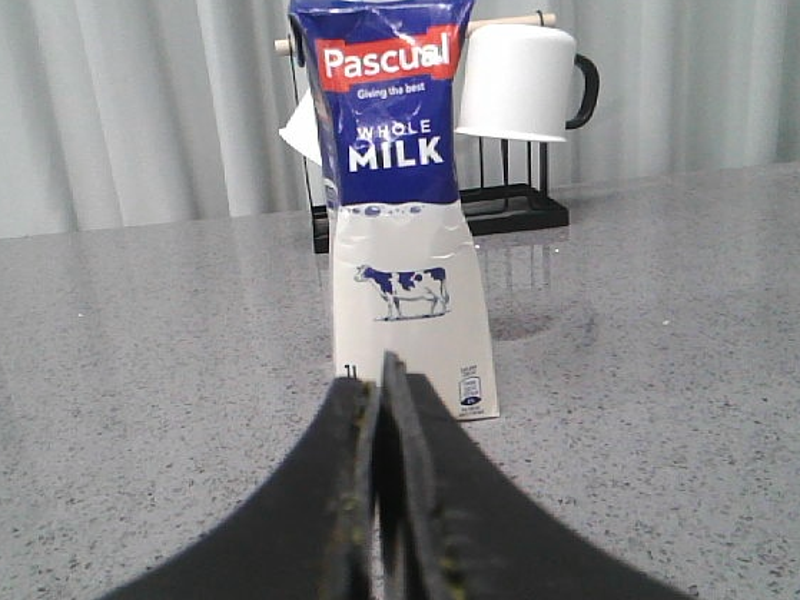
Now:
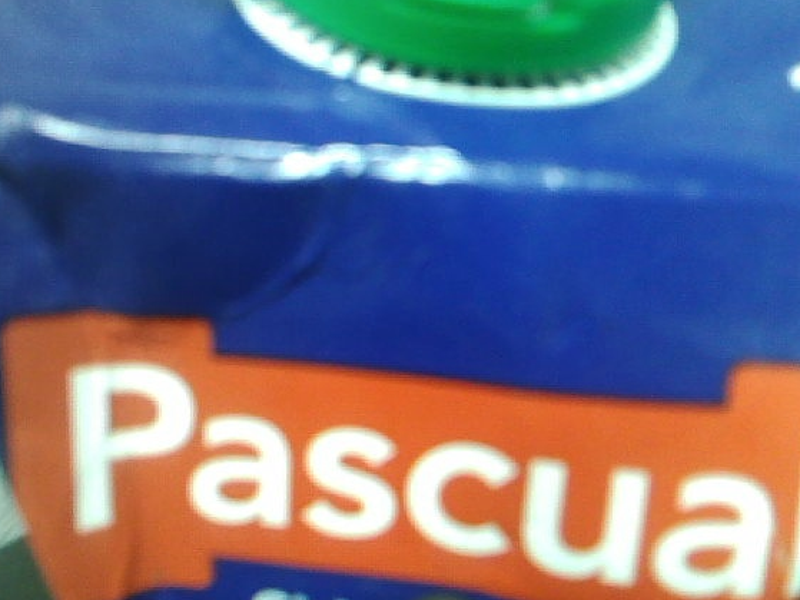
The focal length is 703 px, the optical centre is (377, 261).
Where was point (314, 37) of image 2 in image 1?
out of view
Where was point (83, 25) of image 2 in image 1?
out of view
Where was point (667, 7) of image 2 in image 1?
out of view
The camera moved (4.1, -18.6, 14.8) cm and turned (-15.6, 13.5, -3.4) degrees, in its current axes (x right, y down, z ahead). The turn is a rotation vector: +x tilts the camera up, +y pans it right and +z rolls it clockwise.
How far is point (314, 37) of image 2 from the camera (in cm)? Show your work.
Match in image 1: out of view, so can't triangulate
Estimated depth ≈ 3.5 cm
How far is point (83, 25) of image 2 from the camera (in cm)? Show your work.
Match in image 1: out of view, so can't triangulate
Estimated depth ≈ 3.5 cm
